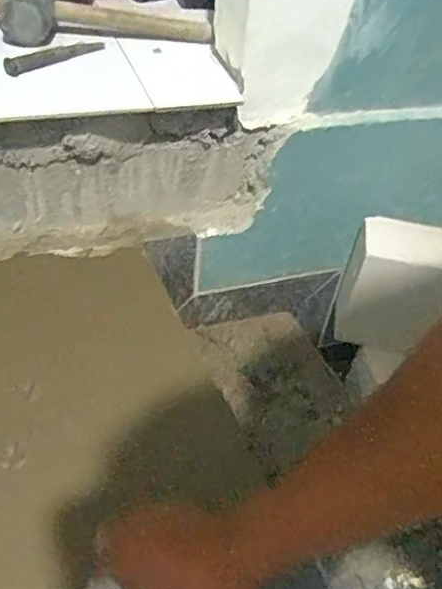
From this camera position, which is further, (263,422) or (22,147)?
(263,422)

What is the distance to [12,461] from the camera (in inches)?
23.37

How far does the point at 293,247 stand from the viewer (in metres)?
1.00

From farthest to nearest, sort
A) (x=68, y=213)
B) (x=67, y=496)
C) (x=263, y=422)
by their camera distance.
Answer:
1. (x=263, y=422)
2. (x=68, y=213)
3. (x=67, y=496)

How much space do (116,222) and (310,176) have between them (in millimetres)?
302

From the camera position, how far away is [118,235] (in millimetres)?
899

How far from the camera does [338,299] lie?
3.570 feet

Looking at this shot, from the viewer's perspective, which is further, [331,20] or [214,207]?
[214,207]

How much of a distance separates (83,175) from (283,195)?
0.991 feet

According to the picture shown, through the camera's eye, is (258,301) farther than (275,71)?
Yes

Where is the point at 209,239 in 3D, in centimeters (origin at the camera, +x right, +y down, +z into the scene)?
(-1.8, -8.6, 92.2)

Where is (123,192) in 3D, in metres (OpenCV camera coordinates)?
(-0.141, -0.148, 0.860)

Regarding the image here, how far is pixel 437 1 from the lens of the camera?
822mm

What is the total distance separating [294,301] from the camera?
1092 millimetres

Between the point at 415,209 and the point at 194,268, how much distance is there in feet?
1.32

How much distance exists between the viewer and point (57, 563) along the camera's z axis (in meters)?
0.52

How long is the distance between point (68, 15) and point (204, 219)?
1.183 feet

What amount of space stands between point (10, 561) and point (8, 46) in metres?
0.67

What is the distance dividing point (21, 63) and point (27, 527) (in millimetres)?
569

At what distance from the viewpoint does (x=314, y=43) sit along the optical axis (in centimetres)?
79.7

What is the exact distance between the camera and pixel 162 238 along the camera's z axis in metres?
0.89

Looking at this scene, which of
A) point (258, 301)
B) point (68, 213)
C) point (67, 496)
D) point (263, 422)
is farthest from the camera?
point (258, 301)

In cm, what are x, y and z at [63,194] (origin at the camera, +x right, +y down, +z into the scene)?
(-22.0, -14.0, 83.0)
